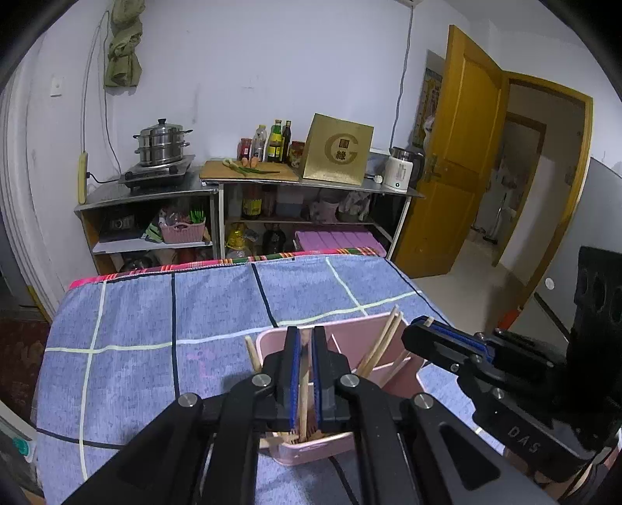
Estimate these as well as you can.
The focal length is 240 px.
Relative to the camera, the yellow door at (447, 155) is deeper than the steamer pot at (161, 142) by 0.379 meters.
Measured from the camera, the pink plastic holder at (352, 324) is 0.225 meters away.
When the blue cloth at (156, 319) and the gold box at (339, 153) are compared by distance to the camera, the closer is the blue cloth.
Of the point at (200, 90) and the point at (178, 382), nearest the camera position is the point at (178, 382).
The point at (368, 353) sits 0.179 meters from the camera.
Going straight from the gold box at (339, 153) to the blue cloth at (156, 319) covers 0.986 meters.
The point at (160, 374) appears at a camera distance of 0.260 meters.
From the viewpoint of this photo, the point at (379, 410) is 0.063 meters away.
